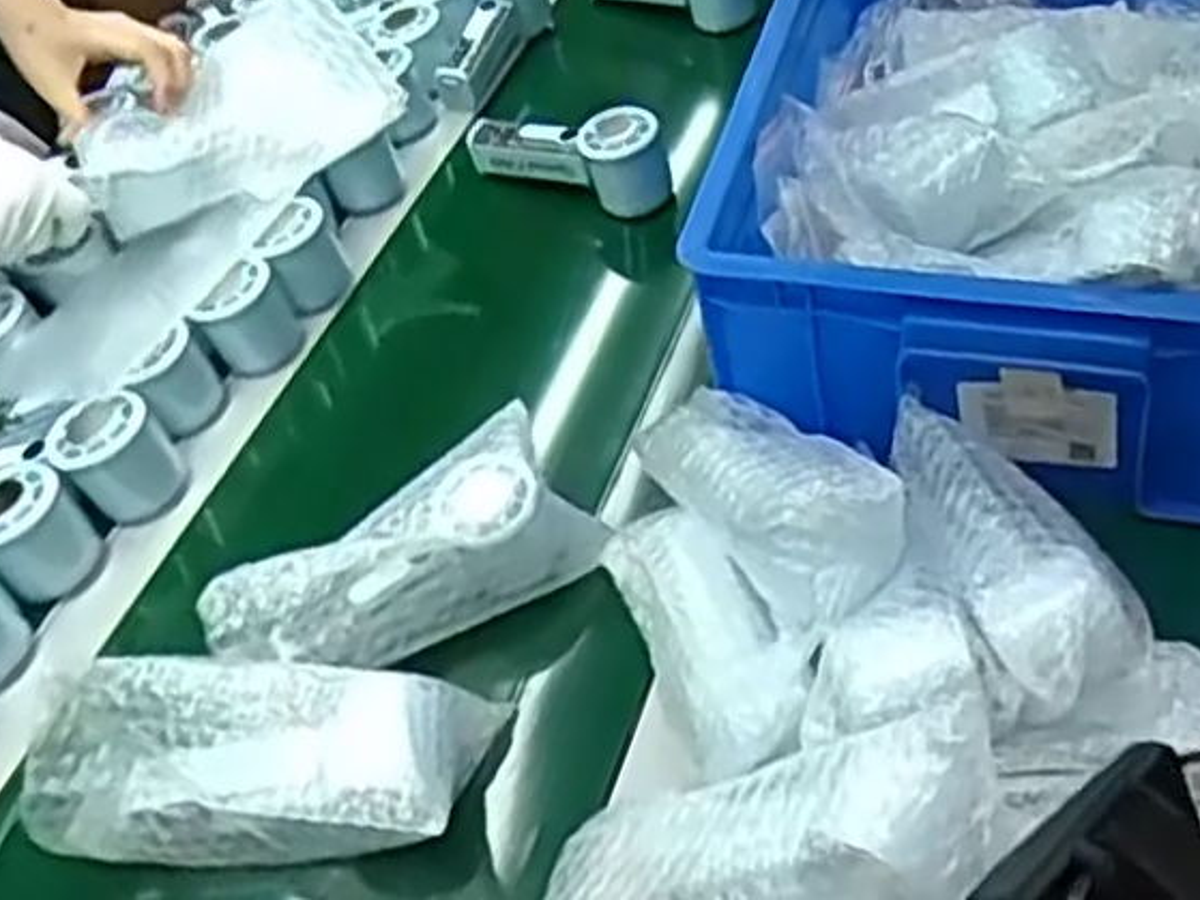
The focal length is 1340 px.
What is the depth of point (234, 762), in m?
0.60
